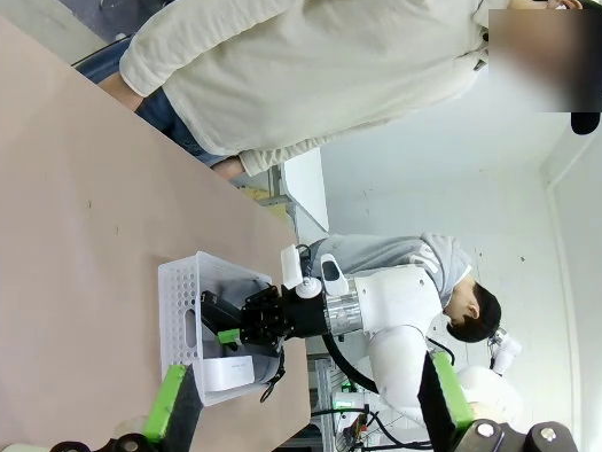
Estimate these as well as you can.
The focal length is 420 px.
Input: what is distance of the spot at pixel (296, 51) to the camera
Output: 0.635 meters
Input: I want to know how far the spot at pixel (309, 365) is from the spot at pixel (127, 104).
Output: 1.788 meters
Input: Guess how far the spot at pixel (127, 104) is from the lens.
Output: 0.615 meters
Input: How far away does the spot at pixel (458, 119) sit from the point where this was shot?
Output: 2.796 meters
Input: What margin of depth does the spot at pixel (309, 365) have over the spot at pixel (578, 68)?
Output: 1.592 meters
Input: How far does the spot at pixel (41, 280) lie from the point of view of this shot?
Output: 0.372 meters
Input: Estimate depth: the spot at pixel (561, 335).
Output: 2.912 meters
